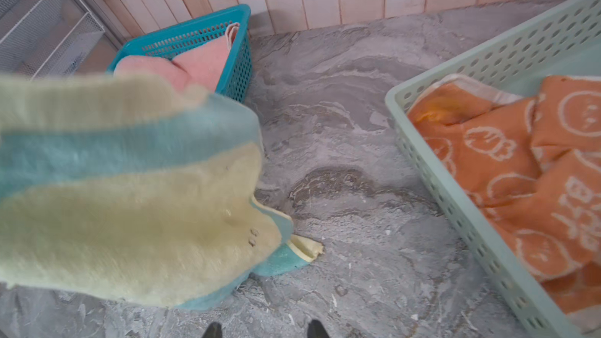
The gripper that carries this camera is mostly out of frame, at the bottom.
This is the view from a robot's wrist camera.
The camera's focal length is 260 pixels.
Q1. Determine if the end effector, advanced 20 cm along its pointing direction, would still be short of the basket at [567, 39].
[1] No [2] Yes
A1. 2

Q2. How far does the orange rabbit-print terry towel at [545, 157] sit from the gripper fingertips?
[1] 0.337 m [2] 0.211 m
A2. 1

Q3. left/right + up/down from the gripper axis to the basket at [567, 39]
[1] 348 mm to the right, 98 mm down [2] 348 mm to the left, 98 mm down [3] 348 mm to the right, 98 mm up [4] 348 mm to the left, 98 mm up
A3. 3

